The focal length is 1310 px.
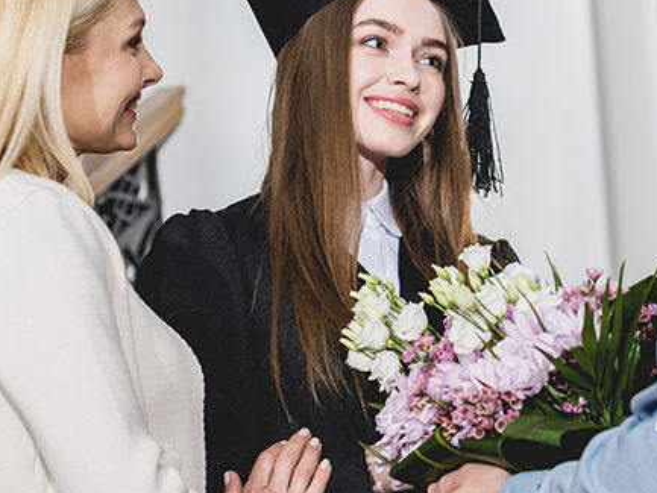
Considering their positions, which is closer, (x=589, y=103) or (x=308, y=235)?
(x=308, y=235)

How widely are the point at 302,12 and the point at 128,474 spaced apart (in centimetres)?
127

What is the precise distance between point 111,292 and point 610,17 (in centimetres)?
353

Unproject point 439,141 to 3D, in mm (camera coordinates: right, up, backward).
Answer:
(234, 221, -2777)

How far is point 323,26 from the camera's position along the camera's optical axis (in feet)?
8.36

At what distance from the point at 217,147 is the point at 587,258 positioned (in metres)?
1.19

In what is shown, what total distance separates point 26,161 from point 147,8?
2.32 meters

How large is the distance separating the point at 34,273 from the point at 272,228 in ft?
3.00

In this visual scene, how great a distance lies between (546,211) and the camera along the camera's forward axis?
407cm

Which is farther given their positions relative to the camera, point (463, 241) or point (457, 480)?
point (463, 241)

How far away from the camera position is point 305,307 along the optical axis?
7.74 feet

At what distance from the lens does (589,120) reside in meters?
4.06

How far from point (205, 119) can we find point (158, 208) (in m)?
0.33

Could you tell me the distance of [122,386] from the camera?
161 cm

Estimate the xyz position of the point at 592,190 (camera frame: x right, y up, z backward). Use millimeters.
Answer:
(814, 173, -4054)

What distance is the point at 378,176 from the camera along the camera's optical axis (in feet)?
8.72

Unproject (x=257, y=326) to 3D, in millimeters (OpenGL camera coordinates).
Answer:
(-129, -145, -2373)

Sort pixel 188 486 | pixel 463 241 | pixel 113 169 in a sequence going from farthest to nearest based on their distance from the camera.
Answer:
1. pixel 113 169
2. pixel 463 241
3. pixel 188 486

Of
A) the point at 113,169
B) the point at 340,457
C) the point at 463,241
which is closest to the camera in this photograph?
the point at 340,457

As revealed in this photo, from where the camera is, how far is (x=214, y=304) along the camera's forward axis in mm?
2384

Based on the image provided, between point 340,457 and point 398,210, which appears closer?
point 340,457

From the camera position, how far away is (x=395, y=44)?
8.34 feet

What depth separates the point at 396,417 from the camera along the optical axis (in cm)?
198
